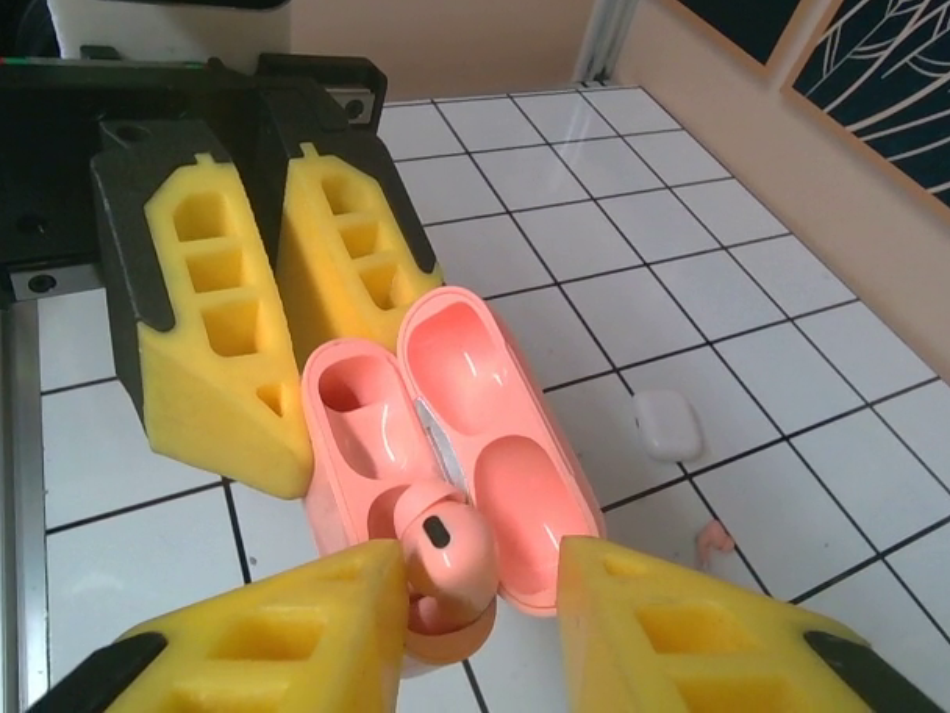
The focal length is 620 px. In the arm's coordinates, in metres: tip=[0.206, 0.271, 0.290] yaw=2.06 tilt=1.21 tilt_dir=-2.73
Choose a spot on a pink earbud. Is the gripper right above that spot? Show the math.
Pink earbud: at (446, 537)
Where the gripper would land: (482, 572)
Offset right in the image ≈ -0.006 m
Offset up in the image ≈ 0.004 m
Image right, in the arm's axes = (cos(yaw), sin(yaw)) = (cos(2.06), sin(2.06)) = (-0.470, 0.883)
Image up, in the arm's axes = (-sin(yaw), cos(yaw)) = (-0.883, -0.470)
Move = offset right · image right + offset up · image up = -0.006 · (-0.470, 0.883) + 0.004 · (-0.883, -0.470) = (-0.001, -0.007) m
Target = tip + move = (0.206, 0.271) + (-0.001, -0.007) = (0.205, 0.264) m
Length of the move = √((-0.001)² + (-0.007)²) = 0.007 m
Lined up (within 0.02 m)? 0.007 < 0.02, so yes
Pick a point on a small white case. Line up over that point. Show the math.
Small white case: at (664, 415)
Where the gripper would land: (482, 572)
Offset right in the image ≈ 0.191 m
Offset up in the image ≈ 0.230 m
Image right, in the arm's axes = (cos(yaw), sin(yaw)) = (cos(2.06), sin(2.06)) = (-0.470, 0.883)
Image up, in the arm's axes = (-sin(yaw), cos(yaw)) = (-0.883, -0.470)
Move = offset right · image right + offset up · image up = 0.191 · (-0.470, 0.883) + 0.230 · (-0.883, -0.470) = (-0.293, 0.061) m
Target = tip + move = (0.206, 0.271) + (-0.293, 0.061) = (-0.087, 0.332) m
Length of the move = √((-0.293)² + 0.061²) = 0.299 m
Lined up before moving (within 0.02 m)? 0.299 ≥ 0.02, so no
